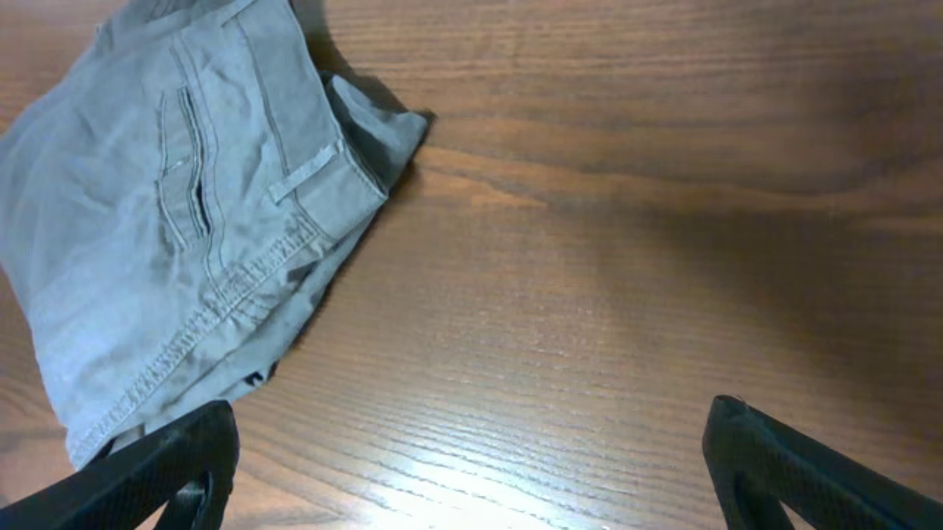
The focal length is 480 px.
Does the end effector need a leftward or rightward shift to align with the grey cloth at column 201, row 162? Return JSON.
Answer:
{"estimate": "left"}
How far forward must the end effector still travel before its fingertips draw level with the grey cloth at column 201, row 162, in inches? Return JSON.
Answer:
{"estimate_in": 9.0}
